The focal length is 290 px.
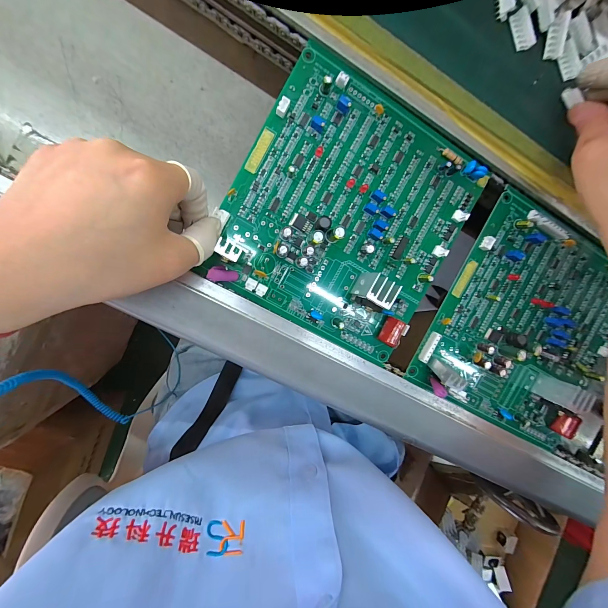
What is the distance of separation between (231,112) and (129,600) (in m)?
0.375

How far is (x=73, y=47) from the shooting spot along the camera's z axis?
280 mm

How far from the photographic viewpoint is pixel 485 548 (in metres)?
0.579

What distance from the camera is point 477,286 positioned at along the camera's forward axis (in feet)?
0.831

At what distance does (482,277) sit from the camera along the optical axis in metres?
0.253

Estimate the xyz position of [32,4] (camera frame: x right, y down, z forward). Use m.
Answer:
(-0.253, -0.279, 0.271)

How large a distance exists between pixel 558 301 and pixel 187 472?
337mm

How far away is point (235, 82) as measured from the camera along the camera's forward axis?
0.303 meters

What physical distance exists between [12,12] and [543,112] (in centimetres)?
48.5

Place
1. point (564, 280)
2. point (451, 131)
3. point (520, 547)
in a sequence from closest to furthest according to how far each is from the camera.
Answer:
point (451, 131), point (564, 280), point (520, 547)

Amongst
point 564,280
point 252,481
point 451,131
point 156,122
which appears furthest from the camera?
point 156,122

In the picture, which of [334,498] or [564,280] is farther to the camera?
[564,280]

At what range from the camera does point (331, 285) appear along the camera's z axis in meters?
0.236

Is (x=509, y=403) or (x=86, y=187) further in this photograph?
(x=509, y=403)

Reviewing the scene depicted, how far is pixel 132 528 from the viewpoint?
15.1 centimetres

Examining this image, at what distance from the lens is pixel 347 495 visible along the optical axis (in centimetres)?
21.5

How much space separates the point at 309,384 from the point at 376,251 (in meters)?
0.121

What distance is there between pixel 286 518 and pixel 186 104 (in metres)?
0.377

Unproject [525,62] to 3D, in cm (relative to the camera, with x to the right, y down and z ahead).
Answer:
(17.8, -19.4, 23.5)

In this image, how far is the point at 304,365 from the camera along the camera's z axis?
0.228 metres

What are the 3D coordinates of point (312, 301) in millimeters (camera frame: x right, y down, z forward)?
(7, -2, 234)

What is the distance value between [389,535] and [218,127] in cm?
38.4

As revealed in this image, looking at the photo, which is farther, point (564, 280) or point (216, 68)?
point (216, 68)
